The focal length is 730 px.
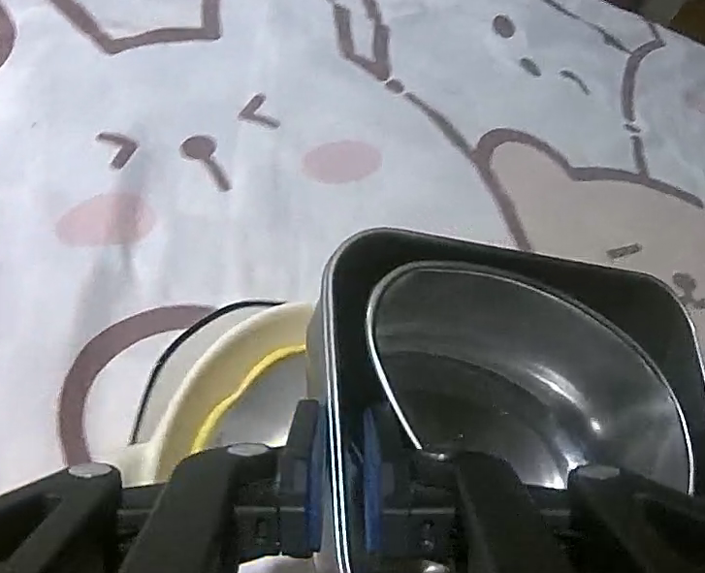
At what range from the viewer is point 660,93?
590mm

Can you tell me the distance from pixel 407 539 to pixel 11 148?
0.965 feet

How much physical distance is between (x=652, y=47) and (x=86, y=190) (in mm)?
554

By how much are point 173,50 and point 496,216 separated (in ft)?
0.695

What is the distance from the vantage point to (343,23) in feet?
1.515

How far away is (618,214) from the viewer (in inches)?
18.39

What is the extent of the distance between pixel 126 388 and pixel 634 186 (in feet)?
1.247

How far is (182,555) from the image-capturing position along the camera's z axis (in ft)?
0.248

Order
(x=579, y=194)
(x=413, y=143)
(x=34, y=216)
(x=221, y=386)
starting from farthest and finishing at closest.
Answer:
(x=579, y=194) > (x=413, y=143) > (x=34, y=216) > (x=221, y=386)

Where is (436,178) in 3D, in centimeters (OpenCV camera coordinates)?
(4.9, -6.2, 41.7)

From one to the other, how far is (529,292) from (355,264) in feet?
0.173

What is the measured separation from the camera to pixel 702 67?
664mm

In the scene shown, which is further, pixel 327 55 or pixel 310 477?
pixel 327 55

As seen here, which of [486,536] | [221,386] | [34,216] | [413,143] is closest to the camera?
[486,536]

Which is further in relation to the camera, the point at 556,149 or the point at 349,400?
the point at 556,149

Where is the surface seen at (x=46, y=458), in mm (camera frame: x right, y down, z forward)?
(-116, 66, 253)

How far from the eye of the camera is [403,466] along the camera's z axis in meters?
0.115

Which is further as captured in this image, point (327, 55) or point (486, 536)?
point (327, 55)

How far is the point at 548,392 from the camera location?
0.208 metres

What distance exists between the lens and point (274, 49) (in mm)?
423

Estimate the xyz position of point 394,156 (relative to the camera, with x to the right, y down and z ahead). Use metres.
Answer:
(0.024, -0.075, 0.413)

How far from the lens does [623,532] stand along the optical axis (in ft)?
0.261

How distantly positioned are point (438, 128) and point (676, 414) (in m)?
0.284
